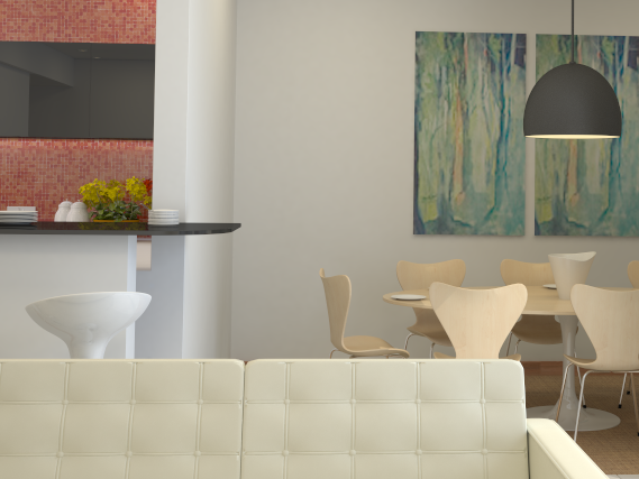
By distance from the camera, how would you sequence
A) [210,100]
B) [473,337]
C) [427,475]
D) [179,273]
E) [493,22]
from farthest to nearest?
1. [493,22]
2. [210,100]
3. [473,337]
4. [179,273]
5. [427,475]

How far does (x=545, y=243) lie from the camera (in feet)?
24.0

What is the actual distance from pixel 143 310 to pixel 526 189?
412cm

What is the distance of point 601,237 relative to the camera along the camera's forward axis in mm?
7317

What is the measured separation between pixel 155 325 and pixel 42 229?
0.93 meters

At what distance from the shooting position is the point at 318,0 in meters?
7.23

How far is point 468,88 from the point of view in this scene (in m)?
7.24

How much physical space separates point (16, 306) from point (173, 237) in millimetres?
863

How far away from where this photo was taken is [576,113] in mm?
5656

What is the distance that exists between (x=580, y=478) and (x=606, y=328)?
2.97m

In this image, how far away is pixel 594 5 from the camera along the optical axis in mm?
7212

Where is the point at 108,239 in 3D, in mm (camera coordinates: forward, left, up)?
(4223, 872, 5)

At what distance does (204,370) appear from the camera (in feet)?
9.26

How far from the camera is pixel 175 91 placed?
480 centimetres

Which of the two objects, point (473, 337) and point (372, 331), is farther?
point (372, 331)

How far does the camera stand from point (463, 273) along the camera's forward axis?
21.9 feet

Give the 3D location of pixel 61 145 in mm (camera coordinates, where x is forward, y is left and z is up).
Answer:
(7306, 1860, 688)

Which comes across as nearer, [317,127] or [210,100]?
[210,100]

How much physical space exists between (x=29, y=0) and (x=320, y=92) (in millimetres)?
2202

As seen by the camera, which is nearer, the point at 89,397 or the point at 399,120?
the point at 89,397

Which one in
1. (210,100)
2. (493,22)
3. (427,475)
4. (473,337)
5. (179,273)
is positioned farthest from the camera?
(493,22)

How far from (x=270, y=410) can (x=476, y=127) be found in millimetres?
4814

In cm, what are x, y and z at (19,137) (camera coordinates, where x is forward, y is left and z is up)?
(707, 209, 72)
